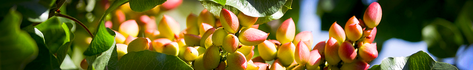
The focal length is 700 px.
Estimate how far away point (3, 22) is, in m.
0.37
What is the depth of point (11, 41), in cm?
37.7
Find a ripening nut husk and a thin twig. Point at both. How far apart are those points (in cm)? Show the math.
Ripening nut husk: pixel (252, 36), depth ≈ 47.8 cm
Thin twig: pixel (75, 21), depth ≈ 50.6 cm
Offset in the image plane ≈ 12.8 cm
Depth offset = 50.6 - 47.8 = 2.8 cm
Straight-line distance = √(offset in the image plane² + depth offset²) = √(12.8² + 2.8²) = 13.1 cm
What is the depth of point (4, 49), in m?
0.38
